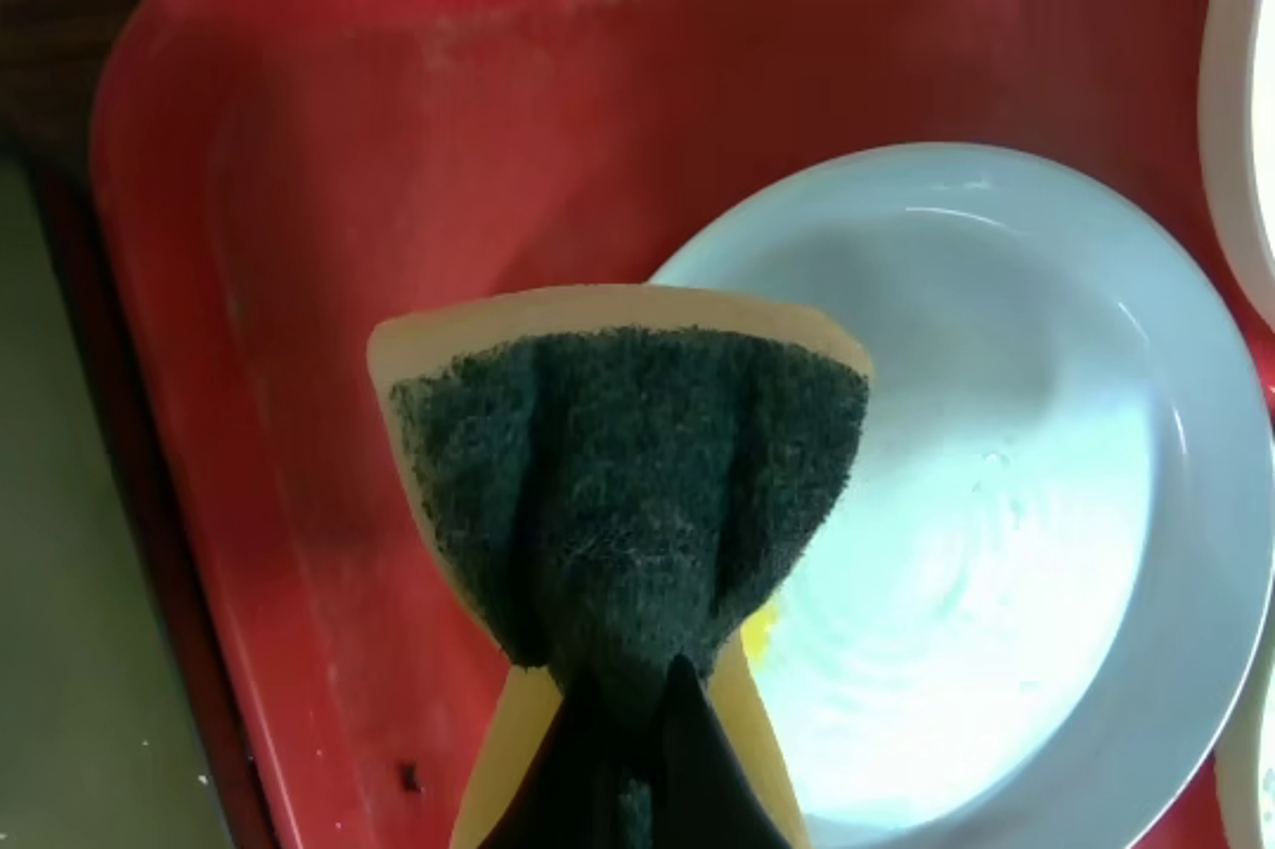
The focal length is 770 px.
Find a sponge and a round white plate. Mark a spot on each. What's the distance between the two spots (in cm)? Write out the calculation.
Sponge: pixel (623, 417), depth ≈ 8.5 cm
Round white plate: pixel (1015, 611), depth ≈ 20.1 cm
Offset in the image plane ≈ 11.2 cm
Depth offset = 20.1 - 8.5 = 11.6 cm
Distance = √(offset in the image plane² + depth offset²) = √(11.2² + 11.6²) = 16.1 cm
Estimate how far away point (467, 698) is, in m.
0.17
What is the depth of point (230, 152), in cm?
15.2
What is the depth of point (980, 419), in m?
0.19
